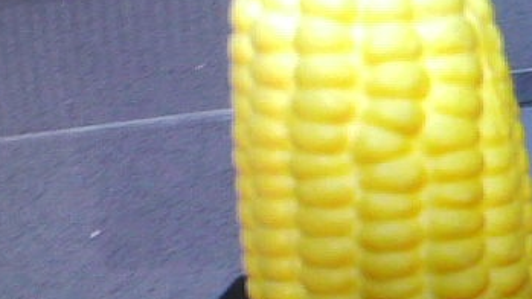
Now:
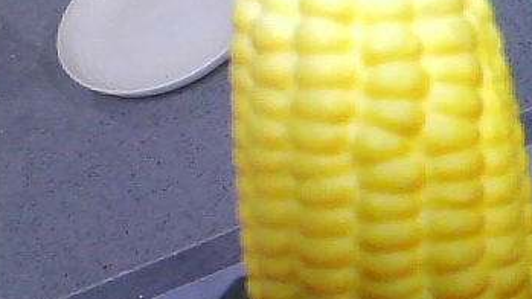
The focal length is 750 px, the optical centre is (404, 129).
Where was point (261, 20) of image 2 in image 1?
moved
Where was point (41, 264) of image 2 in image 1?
[529, 18]
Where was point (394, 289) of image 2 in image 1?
moved
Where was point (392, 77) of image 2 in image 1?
moved
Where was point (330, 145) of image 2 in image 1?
moved
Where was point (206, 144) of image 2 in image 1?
out of view
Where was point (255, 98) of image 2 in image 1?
moved
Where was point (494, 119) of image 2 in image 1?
moved
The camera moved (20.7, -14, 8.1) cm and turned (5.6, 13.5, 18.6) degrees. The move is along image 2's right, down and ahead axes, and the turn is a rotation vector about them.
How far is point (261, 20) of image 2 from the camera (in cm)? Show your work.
In image 1: it moved, so can't triangulate
Estimated depth ≈ 9.2 cm
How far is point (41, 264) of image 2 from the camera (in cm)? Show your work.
In image 1: (529, 18)
Lens distortion: small
Corrected for the turn = (529, 18) rotated by (-5.6, -13.5, -18.6) degrees = (324, 87)
Shift in x = 324 - 41 = 283 px
Pixels from centre = 324 - 404 = -80 px
Depth = (focal length · move right - pixels from centre · move ahead) / shift = (750 · 20.7 - (-80) · 8.1) / 283 = (15525 - (-648)) / 283 = 16173 / 283 = 57.1 cm
